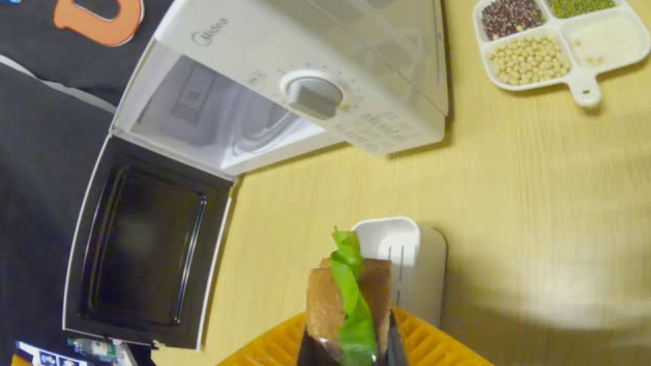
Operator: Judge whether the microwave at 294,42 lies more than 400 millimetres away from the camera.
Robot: no
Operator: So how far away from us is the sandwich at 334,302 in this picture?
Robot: It's roughly 123 millimetres from the lens.
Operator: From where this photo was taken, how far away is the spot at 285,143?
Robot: Close to 413 millimetres.
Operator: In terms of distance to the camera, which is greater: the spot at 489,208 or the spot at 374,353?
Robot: the spot at 489,208
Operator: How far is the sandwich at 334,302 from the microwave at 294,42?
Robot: My estimate is 157 millimetres.
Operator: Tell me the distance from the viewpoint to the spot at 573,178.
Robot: That's 178 millimetres.
